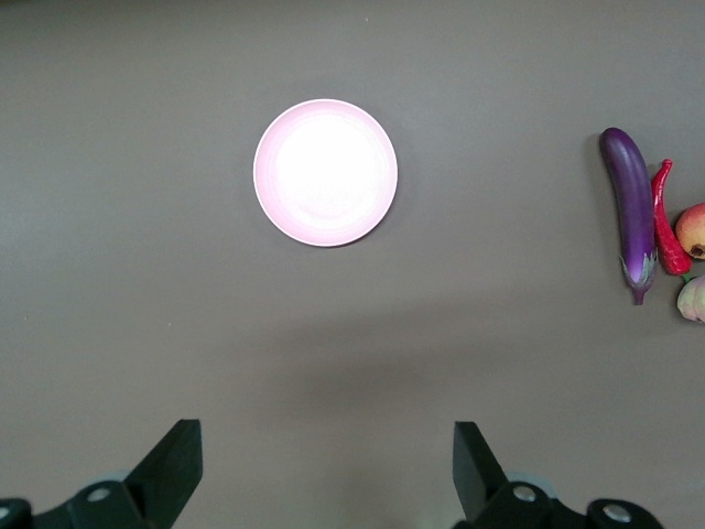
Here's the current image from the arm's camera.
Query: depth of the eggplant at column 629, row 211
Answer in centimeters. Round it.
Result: 57 cm.
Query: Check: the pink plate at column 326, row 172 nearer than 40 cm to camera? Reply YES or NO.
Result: NO.
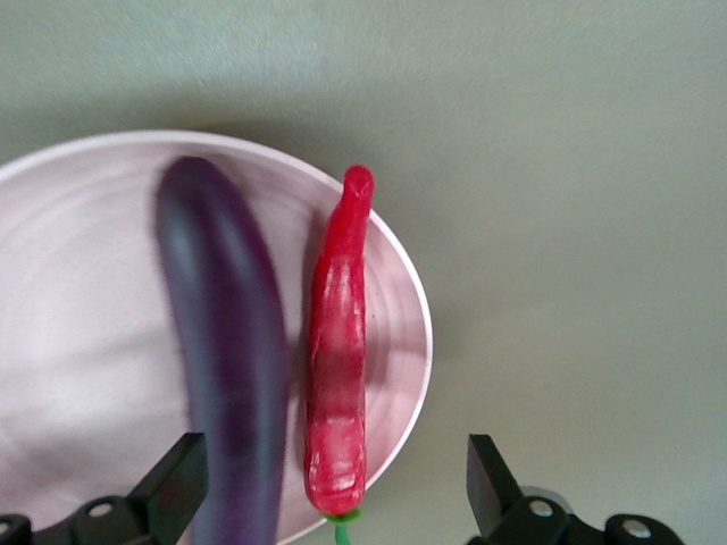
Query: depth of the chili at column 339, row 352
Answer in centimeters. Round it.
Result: 18 cm.
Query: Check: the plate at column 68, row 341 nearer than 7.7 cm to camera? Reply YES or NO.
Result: NO.
